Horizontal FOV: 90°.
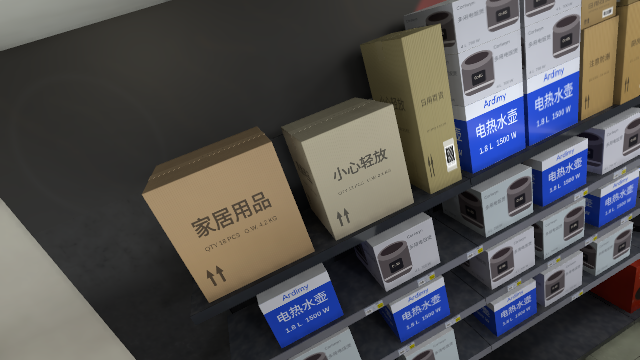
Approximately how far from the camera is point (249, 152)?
1.019 meters

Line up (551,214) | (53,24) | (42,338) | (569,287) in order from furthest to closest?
(569,287), (551,214), (42,338), (53,24)

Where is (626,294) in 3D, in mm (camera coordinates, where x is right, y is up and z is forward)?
(2165, -809, 2255)

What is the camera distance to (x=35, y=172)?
116.7 centimetres

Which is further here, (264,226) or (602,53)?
(602,53)

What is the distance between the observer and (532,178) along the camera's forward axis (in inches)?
61.44

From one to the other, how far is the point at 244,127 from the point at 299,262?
0.609 m

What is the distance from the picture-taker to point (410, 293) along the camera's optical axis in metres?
1.469

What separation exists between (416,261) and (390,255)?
0.147m

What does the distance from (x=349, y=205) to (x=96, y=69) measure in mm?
1029

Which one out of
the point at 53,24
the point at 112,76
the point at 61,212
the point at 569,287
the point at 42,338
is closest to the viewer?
the point at 53,24

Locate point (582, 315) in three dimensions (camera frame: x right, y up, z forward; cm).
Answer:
(195.7, -101.0, 238.0)

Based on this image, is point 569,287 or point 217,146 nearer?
point 217,146

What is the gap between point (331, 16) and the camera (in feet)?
4.382

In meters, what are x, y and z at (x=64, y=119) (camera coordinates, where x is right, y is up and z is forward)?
(-0.917, 0.217, 1.146)

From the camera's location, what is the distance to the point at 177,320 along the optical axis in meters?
1.536

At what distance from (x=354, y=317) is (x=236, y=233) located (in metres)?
0.647

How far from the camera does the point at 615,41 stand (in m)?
1.390

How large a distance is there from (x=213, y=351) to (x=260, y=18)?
1.609m

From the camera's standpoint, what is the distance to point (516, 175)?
1446 mm

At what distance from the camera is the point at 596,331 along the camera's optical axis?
2.255 m

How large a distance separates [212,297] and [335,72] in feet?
3.410

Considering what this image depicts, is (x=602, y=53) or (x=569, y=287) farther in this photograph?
(x=569, y=287)
